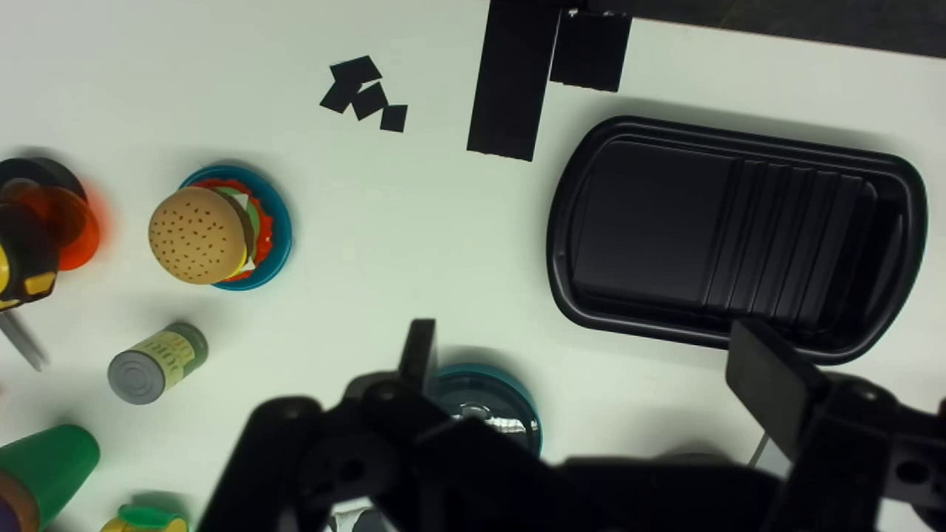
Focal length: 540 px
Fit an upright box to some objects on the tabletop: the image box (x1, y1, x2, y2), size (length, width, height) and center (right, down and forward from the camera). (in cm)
toy tin can: [108, 322, 208, 405], [4.7, 4.0, 6.3], [-24.2, 7.3, 43.0] cm
orange translucent cup: [4, 185, 101, 271], [7.1, 4.4, 2.4], [-31.8, -3.7, 42.8] cm

